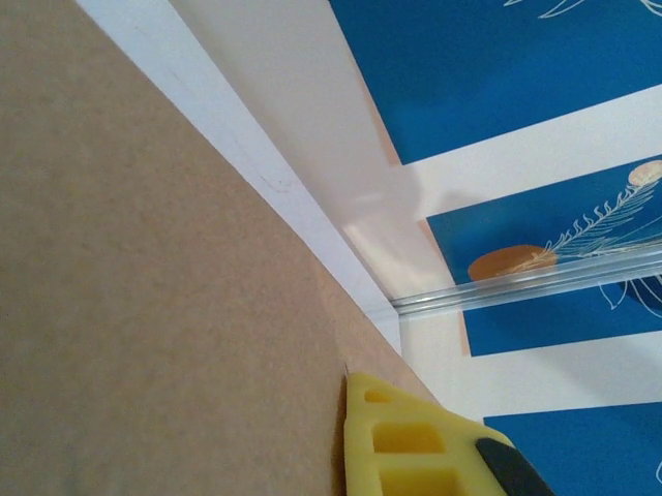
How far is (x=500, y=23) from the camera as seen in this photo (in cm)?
39.1

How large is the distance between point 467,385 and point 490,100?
527 mm

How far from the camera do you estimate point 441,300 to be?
2.778 ft

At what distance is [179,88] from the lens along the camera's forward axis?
343 millimetres

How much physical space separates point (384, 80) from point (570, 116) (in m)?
0.233

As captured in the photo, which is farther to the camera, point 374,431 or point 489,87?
point 489,87

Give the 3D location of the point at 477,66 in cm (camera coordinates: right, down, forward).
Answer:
(15.5, -19.2, 42.8)

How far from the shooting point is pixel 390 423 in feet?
0.230

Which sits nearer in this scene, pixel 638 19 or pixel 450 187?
pixel 638 19

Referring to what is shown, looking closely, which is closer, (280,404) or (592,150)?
(280,404)

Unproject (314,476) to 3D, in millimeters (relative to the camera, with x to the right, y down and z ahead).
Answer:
(-2, 33, 57)

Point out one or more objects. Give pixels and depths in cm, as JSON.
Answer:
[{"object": "cardboard panel", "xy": [154, 288], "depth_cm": 4.6}]

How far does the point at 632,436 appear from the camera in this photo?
628mm

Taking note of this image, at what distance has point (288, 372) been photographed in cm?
6.6

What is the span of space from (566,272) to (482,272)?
0.505ft

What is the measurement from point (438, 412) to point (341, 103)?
17.26 inches

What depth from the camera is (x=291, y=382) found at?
65mm

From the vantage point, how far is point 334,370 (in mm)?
82
